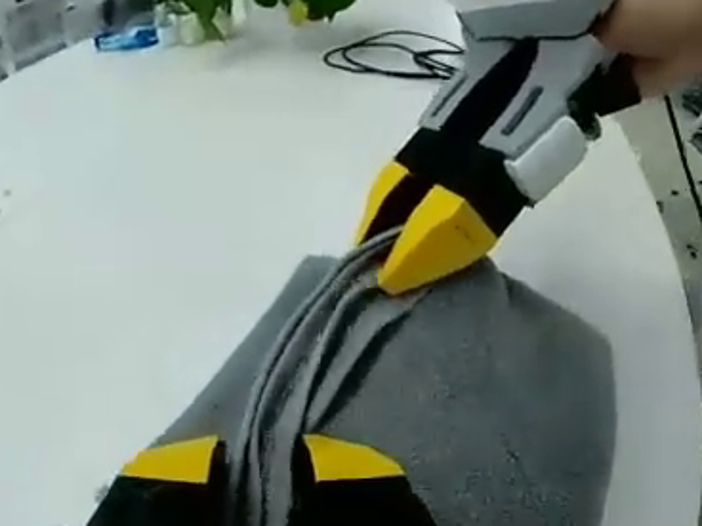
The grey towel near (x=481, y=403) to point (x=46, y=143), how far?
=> 489 mm.
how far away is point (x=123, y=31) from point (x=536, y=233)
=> 800 mm.
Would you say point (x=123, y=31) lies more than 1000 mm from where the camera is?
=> Nope.
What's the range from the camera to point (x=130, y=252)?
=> 244 mm.
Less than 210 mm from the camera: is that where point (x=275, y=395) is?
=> Yep.
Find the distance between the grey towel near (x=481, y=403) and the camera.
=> 140 mm.
